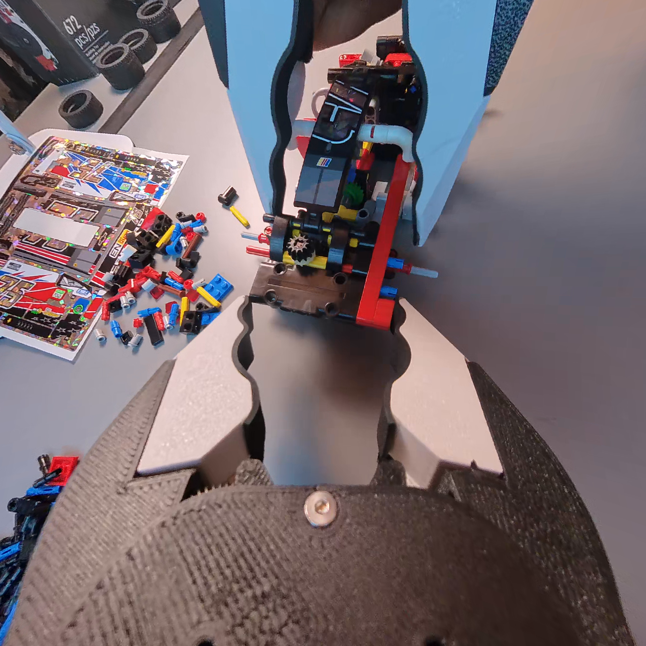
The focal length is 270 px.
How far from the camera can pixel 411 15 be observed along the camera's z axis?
85 mm

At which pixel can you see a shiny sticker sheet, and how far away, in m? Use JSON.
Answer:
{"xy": [59, 238], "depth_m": 0.244}

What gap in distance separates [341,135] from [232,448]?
145 millimetres

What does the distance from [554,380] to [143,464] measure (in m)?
0.184

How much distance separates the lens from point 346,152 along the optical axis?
13.3 centimetres

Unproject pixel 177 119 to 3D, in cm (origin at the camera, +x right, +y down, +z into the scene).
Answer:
(-15.0, -21.0, 28.0)

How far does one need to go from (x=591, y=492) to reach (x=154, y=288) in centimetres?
29.1

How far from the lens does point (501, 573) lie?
43 mm

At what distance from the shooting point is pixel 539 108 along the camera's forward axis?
0.202 metres

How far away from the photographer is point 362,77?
0.469 feet

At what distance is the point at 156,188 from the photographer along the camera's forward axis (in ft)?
0.822

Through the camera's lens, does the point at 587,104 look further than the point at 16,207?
No

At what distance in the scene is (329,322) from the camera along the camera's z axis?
17.9 centimetres

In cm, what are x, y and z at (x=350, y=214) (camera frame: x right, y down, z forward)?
(1.7, -6.6, 16.4)

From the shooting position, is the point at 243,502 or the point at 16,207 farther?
the point at 16,207

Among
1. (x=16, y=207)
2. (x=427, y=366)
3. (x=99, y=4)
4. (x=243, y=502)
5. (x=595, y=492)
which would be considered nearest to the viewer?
(x=243, y=502)

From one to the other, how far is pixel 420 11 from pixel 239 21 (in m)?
0.061

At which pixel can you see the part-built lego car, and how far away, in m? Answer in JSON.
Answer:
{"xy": [335, 216], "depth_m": 0.140}

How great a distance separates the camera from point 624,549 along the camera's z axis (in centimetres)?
11.9
